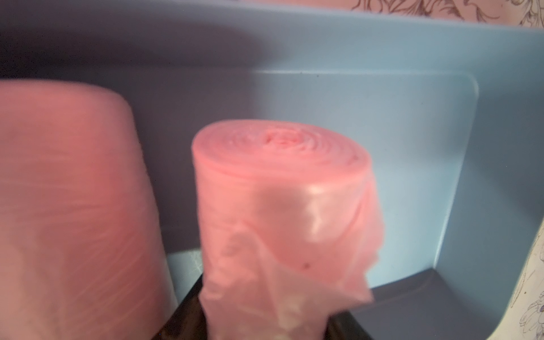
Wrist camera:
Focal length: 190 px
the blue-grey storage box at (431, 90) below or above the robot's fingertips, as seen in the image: above
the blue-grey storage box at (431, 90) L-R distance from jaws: 10.1 cm right
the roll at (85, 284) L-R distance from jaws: 4.8 cm left
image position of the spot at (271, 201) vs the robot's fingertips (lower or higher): higher
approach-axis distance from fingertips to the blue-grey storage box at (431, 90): 5.9 cm
